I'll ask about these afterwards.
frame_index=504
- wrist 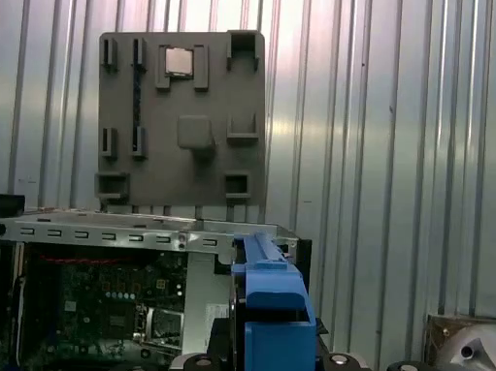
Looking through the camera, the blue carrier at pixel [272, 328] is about 4.5 inches away.
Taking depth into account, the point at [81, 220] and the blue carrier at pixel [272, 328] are 11.1 inches apart.
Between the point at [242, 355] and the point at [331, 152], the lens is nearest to the point at [242, 355].
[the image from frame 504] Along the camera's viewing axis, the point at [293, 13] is 19.7 inches out.
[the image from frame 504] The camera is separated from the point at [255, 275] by 5.0 inches.
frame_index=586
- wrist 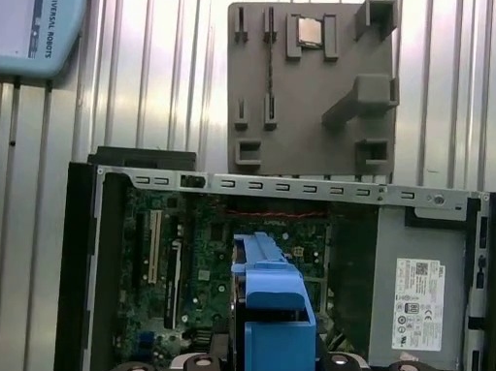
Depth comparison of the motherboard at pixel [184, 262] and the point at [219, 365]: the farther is the motherboard at pixel [184, 262].
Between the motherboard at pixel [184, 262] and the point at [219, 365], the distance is 12.0 inches.
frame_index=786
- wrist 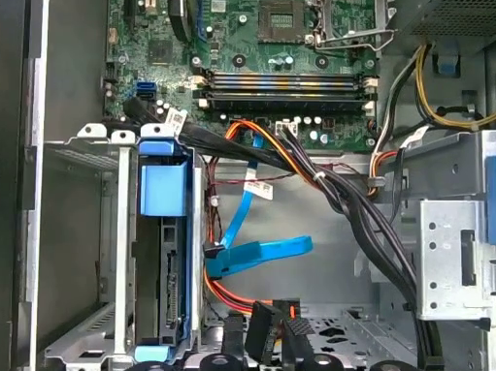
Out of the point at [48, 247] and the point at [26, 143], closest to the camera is the point at [26, 143].
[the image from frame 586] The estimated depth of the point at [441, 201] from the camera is 12.6 inches.
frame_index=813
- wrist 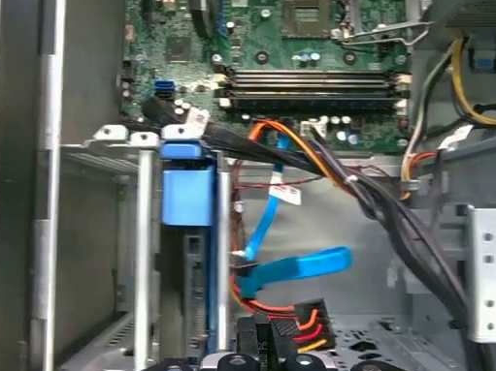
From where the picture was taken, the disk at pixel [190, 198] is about 7.2 inches away.
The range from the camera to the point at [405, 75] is 12.3 inches.
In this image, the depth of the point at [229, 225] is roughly 7.7 inches.
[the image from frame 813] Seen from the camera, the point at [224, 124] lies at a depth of 12.8 inches.
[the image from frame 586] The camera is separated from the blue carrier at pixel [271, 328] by 4.5 inches.
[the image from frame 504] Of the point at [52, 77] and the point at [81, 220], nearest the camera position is the point at [81, 220].
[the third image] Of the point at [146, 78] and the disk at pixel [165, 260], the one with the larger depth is the point at [146, 78].
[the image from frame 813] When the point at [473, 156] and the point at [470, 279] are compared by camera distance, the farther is the point at [473, 156].
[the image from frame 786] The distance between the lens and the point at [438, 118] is 12.4 inches.
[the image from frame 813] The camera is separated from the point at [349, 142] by 12.5 inches.
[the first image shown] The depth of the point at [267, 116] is 19.5 inches.
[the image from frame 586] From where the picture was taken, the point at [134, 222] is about 18.1 inches away.
